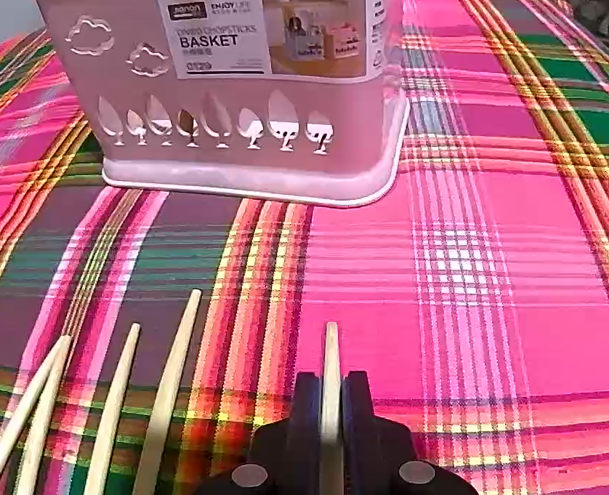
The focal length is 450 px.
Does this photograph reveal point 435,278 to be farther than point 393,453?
Yes

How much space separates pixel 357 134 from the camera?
0.524 ft

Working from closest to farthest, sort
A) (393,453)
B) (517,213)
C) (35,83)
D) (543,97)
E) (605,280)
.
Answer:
1. (393,453)
2. (605,280)
3. (517,213)
4. (543,97)
5. (35,83)

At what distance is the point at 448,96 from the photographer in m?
0.228

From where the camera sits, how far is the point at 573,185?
17.2 centimetres

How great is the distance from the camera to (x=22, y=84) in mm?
338

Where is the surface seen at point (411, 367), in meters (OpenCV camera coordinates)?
(0.032, 0.036, 0.128)

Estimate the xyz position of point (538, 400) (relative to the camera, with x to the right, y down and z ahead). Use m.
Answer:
(0.069, 0.045, 0.114)

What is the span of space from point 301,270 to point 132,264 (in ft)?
0.223

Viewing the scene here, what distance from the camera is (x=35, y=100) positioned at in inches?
11.93

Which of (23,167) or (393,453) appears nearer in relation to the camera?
(393,453)

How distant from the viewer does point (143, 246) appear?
174 millimetres

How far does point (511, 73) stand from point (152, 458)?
0.276 meters

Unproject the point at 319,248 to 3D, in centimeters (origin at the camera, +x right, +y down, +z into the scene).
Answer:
(0.5, 0.1, 16.2)

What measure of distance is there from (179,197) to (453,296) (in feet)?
0.400

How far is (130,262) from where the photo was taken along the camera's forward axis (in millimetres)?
169

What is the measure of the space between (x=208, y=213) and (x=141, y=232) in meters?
0.030

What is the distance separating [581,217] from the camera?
159 millimetres

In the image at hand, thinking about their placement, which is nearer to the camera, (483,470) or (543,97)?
(483,470)

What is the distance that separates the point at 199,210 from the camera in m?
0.185

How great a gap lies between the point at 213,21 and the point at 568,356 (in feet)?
0.522

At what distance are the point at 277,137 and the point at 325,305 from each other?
0.068 m

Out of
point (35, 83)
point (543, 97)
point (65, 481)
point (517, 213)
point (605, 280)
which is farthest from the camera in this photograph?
point (35, 83)
